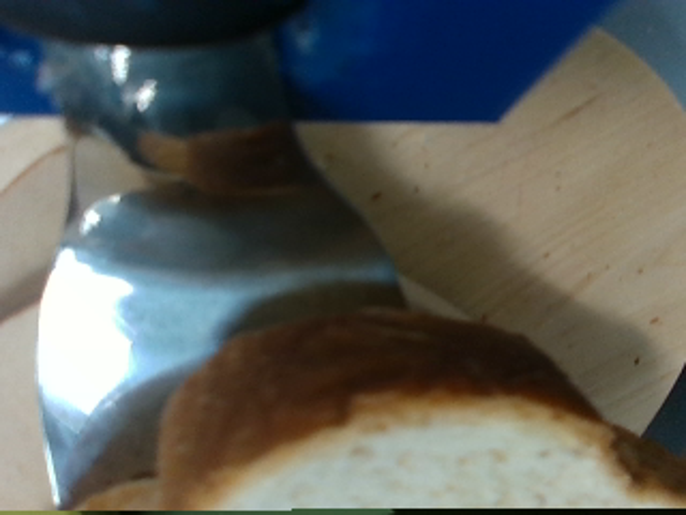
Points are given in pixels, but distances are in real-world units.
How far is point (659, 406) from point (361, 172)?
81 millimetres

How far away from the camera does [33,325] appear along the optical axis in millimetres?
74

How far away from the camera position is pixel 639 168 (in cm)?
11.7

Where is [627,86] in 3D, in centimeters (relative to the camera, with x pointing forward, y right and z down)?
(11.2, 4.6, -2.8)

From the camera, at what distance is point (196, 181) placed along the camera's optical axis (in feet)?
0.255

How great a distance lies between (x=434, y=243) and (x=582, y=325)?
0.035m

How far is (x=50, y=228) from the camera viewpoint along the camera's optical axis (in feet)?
0.267

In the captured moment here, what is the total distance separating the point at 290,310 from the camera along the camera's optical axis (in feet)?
0.257

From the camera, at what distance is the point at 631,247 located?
0.121m

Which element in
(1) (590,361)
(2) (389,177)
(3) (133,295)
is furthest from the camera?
(1) (590,361)

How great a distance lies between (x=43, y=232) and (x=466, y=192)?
0.065 meters

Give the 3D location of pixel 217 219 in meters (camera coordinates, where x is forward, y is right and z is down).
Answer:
(0.078, -0.016, -0.004)

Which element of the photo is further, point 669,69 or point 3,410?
point 669,69

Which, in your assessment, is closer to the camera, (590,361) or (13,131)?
(13,131)

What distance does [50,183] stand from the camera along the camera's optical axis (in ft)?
0.261

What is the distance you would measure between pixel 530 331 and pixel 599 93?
44 mm

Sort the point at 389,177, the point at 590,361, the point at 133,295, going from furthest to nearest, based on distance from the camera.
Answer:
the point at 590,361, the point at 389,177, the point at 133,295

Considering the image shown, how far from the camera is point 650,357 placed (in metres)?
0.130

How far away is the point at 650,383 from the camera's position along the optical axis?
132mm

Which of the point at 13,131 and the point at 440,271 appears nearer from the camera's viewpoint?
the point at 13,131

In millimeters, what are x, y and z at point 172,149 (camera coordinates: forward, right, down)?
(77, -21, -12)
